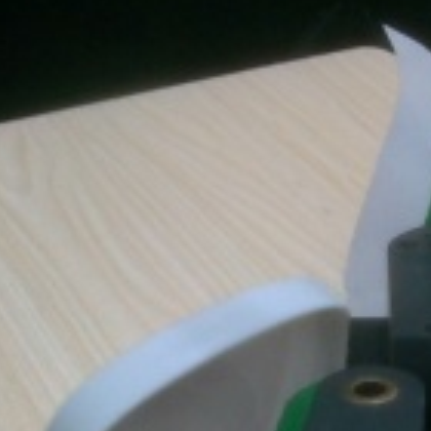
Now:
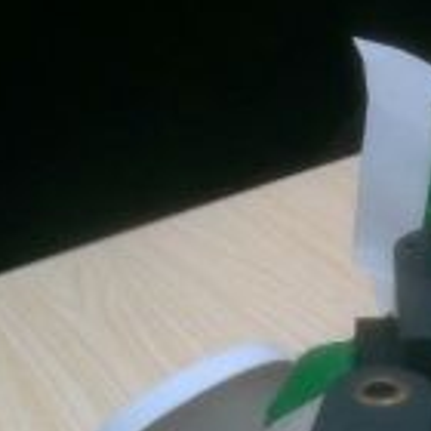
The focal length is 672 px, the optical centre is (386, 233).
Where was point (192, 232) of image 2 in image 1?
[160, 115]
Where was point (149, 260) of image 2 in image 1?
[108, 141]
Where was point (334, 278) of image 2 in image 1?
[321, 185]
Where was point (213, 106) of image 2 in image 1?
out of view
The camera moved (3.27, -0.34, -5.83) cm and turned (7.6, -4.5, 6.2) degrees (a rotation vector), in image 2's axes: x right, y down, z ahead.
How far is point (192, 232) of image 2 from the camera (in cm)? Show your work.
Match in image 1: (160, 115)
Lens distortion: small
Corrected for the turn = (160, 115) rotated by (-7.6, 4.5, -6.2) degrees = (213, 228)
Parallax in x = 213 - 192 = 21 px
Pixels from centre = 213 - 386 = -173 px
Depth = (focal length * move right - pixels from centre * move ahead) / parallax = (672 * 3.27 - (-173) * (-5.83)) / 21 = (2197.44 - 1008.59) / 21 = 1188.85 / 21 = 56.6 cm
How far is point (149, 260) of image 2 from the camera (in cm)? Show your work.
Match in image 1: (108, 141)
Lens distortion: small
Corrected for the turn = (108, 141) rotated by (-7.6, 4.5, -6.2) degrees = (166, 259)
Parallax in x = 166 - 149 = 17 px
Pixels from centre = 166 - 386 = -220 px
Depth = (focal length * move right - pixels from centre * move ahead) / parallax = (672 * 3.27 - (-220) * (-5.83)) / 17 = (2197.44 - 1282.6) / 17 = 914.84 / 17 = 53.8 cm
